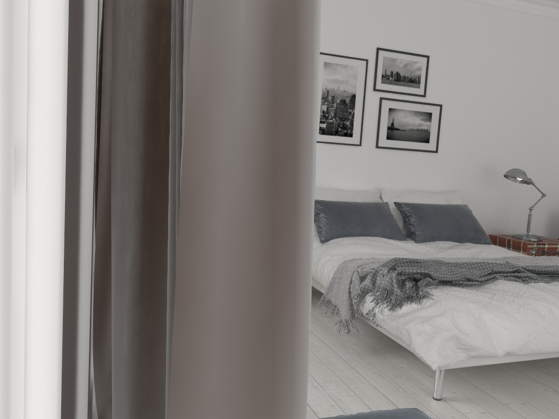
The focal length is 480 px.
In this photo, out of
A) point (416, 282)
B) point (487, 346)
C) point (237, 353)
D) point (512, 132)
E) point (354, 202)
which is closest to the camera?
point (237, 353)

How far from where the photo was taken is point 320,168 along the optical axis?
4529 millimetres

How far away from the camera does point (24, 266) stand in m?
0.20

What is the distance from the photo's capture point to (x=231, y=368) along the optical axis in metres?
0.29

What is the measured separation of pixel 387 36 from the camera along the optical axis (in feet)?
15.1

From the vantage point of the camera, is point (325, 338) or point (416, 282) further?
point (325, 338)

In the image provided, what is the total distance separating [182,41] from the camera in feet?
1.64

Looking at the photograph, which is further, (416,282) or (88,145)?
(416,282)

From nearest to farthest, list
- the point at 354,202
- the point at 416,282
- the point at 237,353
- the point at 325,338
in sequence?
the point at 237,353, the point at 416,282, the point at 325,338, the point at 354,202

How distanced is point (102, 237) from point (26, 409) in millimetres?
1505

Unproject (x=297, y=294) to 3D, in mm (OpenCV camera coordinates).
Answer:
(12, 54, 310)

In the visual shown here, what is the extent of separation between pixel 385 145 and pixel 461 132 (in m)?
0.92

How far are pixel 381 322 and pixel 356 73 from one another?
264cm

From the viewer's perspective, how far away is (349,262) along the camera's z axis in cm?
321

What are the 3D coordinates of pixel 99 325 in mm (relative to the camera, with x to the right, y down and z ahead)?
(-615, 397, 1655)

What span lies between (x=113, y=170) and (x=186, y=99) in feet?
1.63

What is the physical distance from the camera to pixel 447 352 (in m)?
2.26

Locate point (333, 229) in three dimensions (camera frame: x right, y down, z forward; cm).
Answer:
(43, 16, 389)

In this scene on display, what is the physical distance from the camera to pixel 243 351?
29 cm

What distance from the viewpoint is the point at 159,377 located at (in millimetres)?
715

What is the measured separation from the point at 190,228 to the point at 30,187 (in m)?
0.08

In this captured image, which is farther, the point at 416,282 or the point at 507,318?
the point at 416,282

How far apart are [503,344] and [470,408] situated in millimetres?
369
